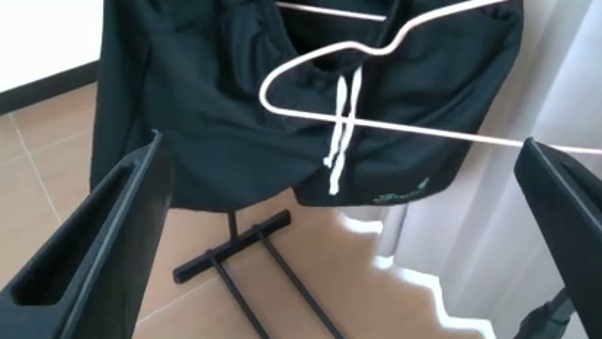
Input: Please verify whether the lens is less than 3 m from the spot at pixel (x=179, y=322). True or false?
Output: true
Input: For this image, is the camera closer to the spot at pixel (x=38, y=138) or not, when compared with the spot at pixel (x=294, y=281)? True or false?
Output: false
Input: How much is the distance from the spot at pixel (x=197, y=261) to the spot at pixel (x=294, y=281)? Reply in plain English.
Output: Just about 0.31 m.
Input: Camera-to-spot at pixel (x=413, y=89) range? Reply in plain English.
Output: Maybe 0.58 m.
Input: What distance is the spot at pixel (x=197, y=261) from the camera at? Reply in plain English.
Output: I'd say 1.44 m.
